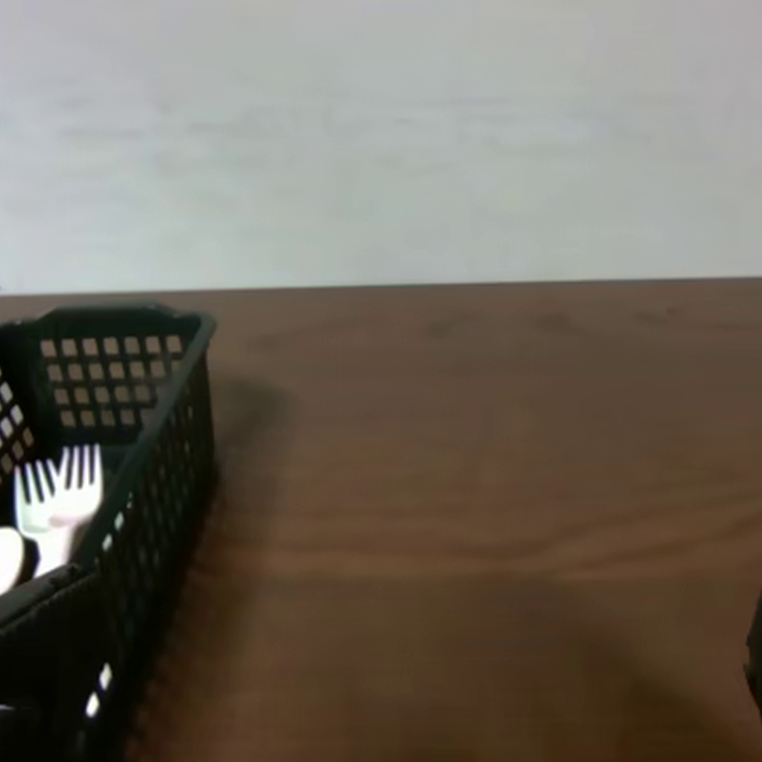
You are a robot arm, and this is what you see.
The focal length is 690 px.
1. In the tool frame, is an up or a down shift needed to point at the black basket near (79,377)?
down
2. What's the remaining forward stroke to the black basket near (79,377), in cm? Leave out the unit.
29.3
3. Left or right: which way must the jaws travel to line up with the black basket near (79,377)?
left
